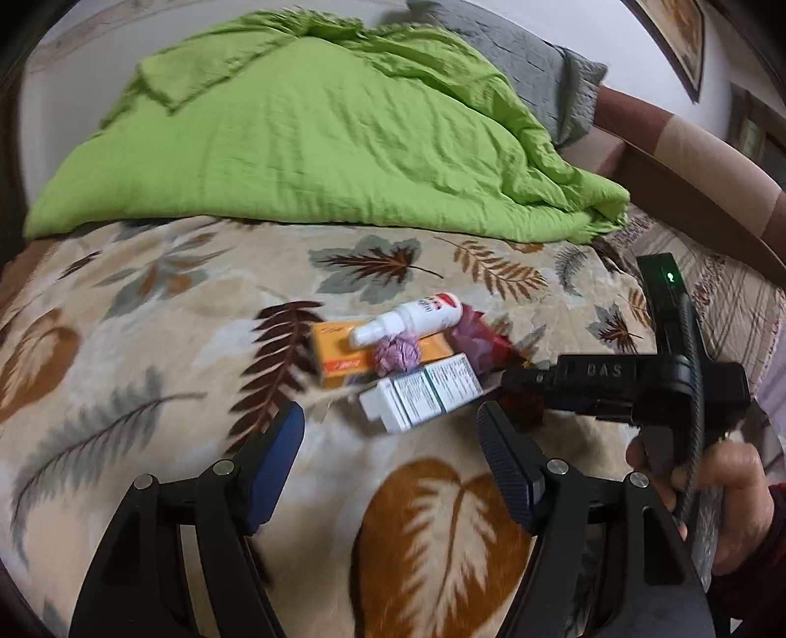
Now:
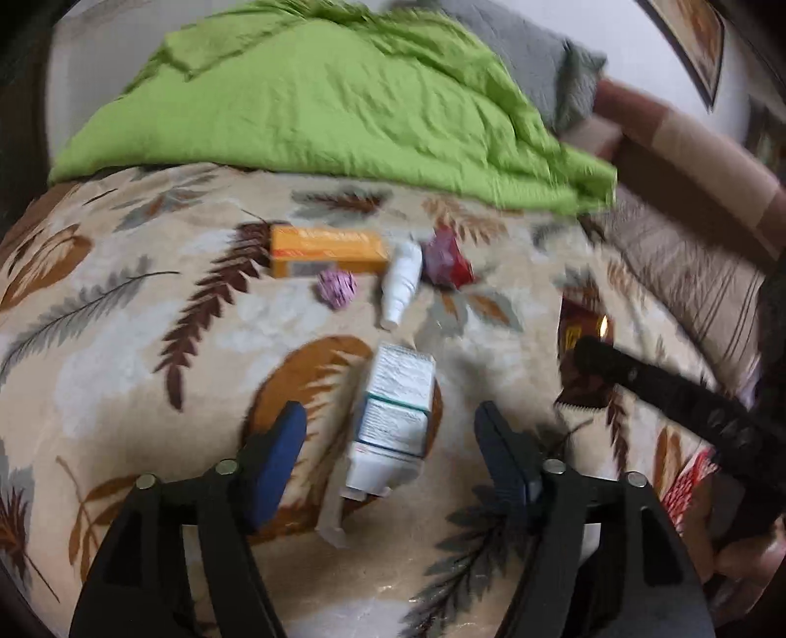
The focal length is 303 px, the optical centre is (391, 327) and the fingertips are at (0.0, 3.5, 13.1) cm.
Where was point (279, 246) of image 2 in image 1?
[327, 356]
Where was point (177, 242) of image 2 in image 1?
[190, 347]
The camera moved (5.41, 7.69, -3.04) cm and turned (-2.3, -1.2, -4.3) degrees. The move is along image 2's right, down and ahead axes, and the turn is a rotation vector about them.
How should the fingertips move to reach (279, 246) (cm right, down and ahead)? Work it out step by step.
Match in image 1: (327, 356)
Lens distortion: too large to triangulate
Estimated depth: about 24.0 cm
Right of the camera: about -9.6 cm
Down from the camera: about -6.9 cm
Offset = (right, down, depth) - fingertips = (-9.6, -6.9, 24.0) - (0.0, 3.5, 13.1) = (-9.6, -10.4, 10.9) cm
If I closed now, would that point be between the fingertips? no
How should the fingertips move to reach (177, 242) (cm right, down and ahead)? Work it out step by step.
Match in image 1: (190, 347)
Lens distortion: too large to triangulate
Estimated depth: about 22.9 cm
Right of the camera: about -20.6 cm
Down from the camera: about -8.1 cm
Offset = (right, down, depth) - fingertips = (-20.6, -8.1, 22.9) - (0.0, 3.5, 13.1) = (-20.6, -11.6, 9.8) cm
If I closed now, would that point be between the fingertips? no
